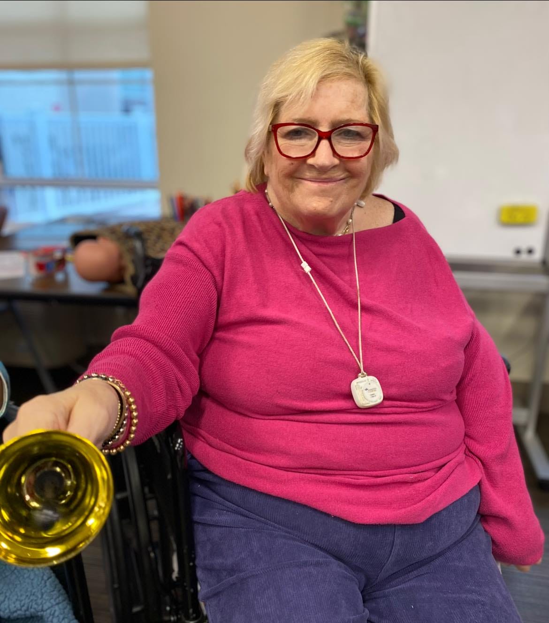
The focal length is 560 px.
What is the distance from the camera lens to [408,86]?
1876 mm

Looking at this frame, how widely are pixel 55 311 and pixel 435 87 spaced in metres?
2.04

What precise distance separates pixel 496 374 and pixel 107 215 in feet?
9.37

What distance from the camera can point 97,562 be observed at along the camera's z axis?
5.67 feet

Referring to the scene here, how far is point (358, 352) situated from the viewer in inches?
40.3

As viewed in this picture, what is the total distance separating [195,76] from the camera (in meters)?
2.89

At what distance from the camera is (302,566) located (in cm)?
91

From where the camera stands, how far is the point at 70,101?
352 cm

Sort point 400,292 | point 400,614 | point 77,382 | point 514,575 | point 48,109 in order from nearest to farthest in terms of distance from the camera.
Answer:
point 77,382, point 400,614, point 400,292, point 514,575, point 48,109

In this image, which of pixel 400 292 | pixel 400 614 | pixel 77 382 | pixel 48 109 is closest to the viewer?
pixel 77 382

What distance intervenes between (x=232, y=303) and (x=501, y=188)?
1.31 meters

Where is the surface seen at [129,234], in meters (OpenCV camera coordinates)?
(-0.48, -0.26, 1.84)

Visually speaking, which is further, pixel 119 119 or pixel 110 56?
pixel 119 119

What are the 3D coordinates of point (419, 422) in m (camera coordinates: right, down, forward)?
(0.27, 0.21, 1.05)

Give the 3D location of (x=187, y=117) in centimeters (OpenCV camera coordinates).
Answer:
(-46, -104, 297)

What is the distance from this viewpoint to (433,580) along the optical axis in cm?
96

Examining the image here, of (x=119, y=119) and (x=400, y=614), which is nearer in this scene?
(x=400, y=614)

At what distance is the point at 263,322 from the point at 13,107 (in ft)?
11.9

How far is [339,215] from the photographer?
1.09m

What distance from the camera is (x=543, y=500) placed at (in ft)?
6.45

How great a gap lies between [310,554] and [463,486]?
0.34 m

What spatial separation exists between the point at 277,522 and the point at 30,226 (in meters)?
2.95

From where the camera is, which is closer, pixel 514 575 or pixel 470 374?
pixel 470 374
